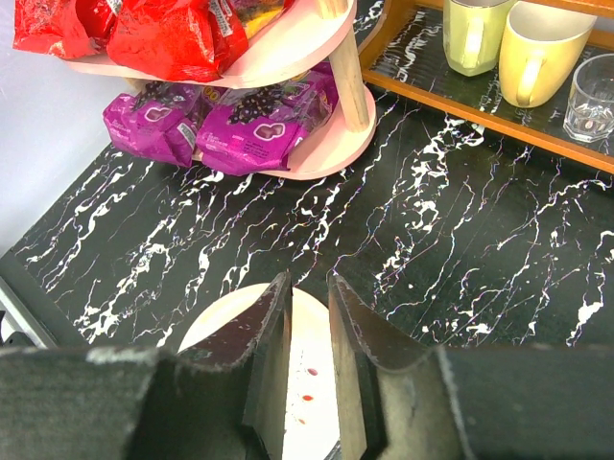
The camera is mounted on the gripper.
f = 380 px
Q1. quick check: the spot at (490,197) or the spot at (389,37) closer to cam?
A1. the spot at (490,197)

Q2. Looking at this photo, what's the depth of the purple bags at (260,126) in centimeters?
A2. about 46.0 cm

Q3. The purple bags at (260,126) is how far from the spot at (259,290) in centimeters?
A3. about 20.0 cm

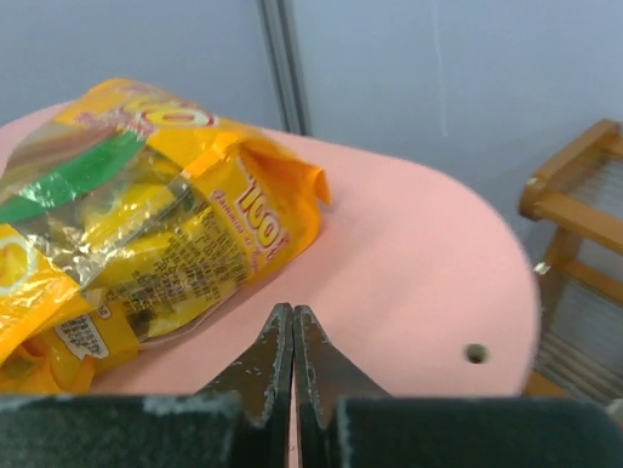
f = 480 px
Q4. quick check: the board at (415,272) or the bag at (113,234) closer to cam?
A4. the bag

Q5. Looking at this photo, what's the depth of the spot at (72,0) in centimeters?
A5. about 43.7 cm

Q6. The bag at (113,234) is how far from the board at (415,272) in centimeters?
A6. about 11.7 cm

